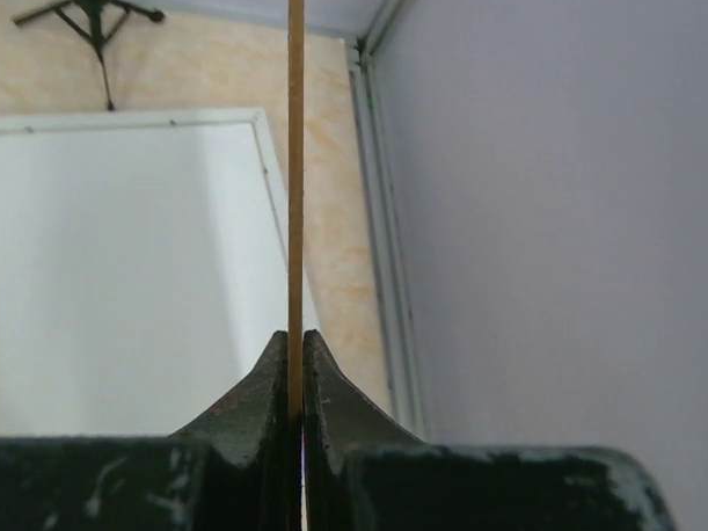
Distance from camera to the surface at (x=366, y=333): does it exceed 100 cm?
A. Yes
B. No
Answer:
B. No
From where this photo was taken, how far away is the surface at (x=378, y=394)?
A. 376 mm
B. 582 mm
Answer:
B. 582 mm
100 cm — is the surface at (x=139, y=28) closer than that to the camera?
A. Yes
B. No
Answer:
A. Yes
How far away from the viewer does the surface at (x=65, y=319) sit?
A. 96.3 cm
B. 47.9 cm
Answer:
B. 47.9 cm
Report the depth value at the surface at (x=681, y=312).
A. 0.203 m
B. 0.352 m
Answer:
B. 0.352 m
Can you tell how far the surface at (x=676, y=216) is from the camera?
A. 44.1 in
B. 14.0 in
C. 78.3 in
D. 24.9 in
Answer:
B. 14.0 in
